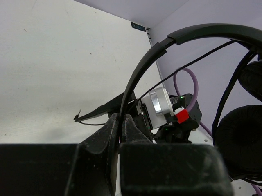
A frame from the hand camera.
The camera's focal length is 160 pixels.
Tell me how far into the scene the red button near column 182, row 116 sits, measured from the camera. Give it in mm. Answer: 284 millimeters.
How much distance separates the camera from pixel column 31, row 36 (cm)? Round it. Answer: 46 centimeters.
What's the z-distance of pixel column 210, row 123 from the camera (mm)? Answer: 743 millimeters.
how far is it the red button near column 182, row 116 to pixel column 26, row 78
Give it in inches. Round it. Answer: 16 inches.
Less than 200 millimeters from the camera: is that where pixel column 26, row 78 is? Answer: No.
